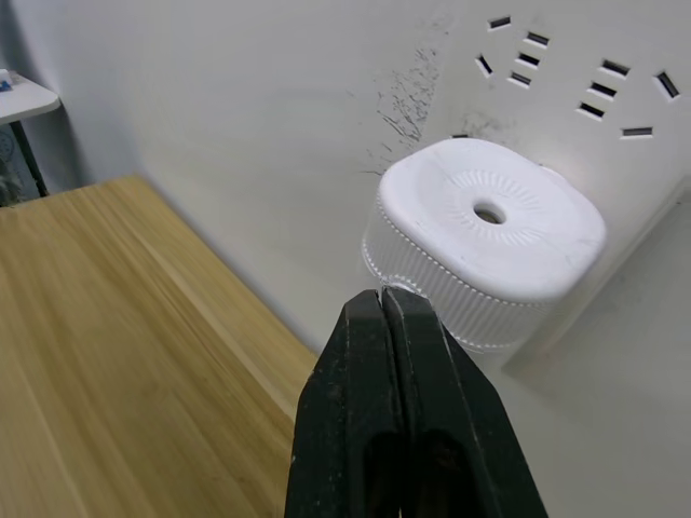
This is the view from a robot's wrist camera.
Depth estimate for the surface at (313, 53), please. 0.229 m
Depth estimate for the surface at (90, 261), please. 0.419 m
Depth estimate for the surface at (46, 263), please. 0.413 m
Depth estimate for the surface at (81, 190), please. 0.511 m
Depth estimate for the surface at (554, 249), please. 0.101 m
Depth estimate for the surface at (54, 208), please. 0.482 m
